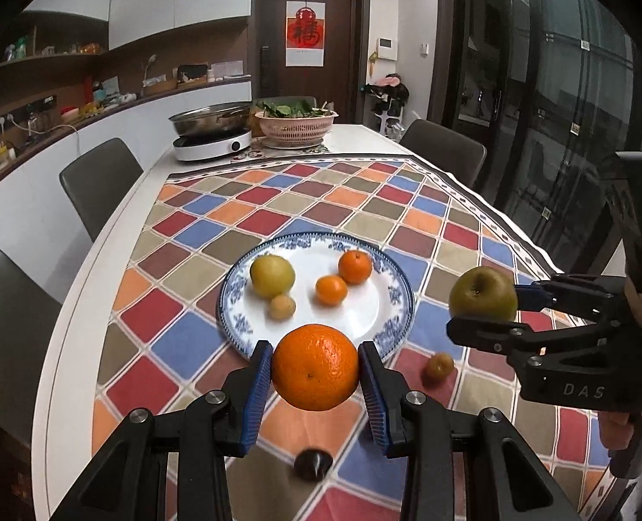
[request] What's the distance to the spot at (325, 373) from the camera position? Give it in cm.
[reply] 9.6 centimeters.
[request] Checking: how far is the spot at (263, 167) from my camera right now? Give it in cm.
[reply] 62.1 centimeters.
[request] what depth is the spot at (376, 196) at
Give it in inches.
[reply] 20.1 inches.
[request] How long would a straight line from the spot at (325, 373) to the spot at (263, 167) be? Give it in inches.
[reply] 24.0 inches.
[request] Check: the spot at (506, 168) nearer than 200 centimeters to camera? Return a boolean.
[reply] True
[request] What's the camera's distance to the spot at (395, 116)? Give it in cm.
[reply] 191.8 centimeters.
